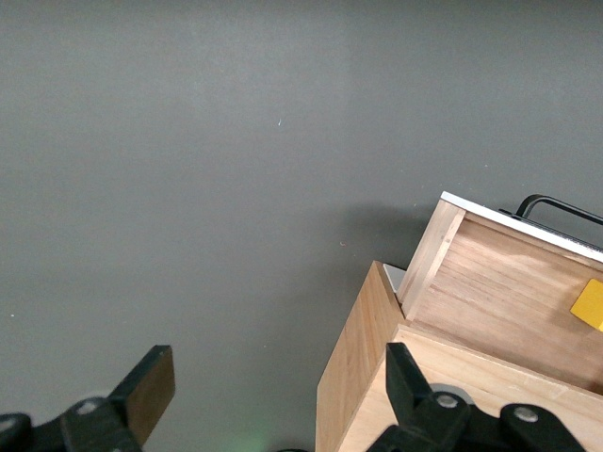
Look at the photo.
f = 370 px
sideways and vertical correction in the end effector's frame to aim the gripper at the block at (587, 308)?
Right by 339 mm, down by 51 mm
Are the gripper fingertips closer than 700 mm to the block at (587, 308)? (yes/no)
Yes
